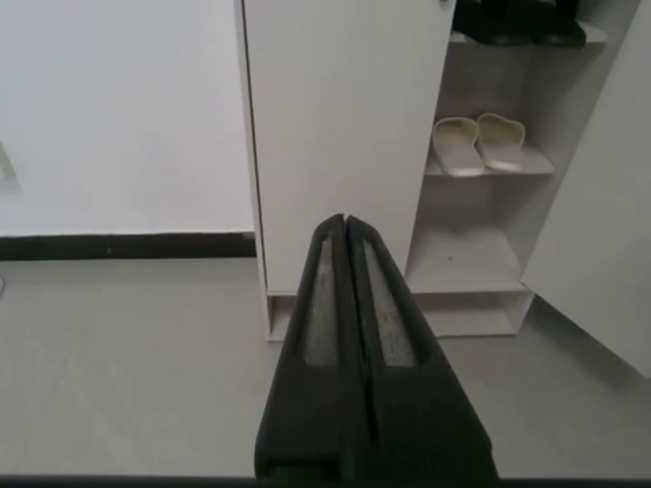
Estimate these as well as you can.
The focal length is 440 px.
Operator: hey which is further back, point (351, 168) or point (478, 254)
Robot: Farther: point (478, 254)
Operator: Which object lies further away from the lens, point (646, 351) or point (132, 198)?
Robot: That's point (132, 198).
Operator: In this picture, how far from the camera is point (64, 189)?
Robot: 1062 mm or so.
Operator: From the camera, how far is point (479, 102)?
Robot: The depth is 1019 mm.
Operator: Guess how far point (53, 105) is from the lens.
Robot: The depth is 938 mm.
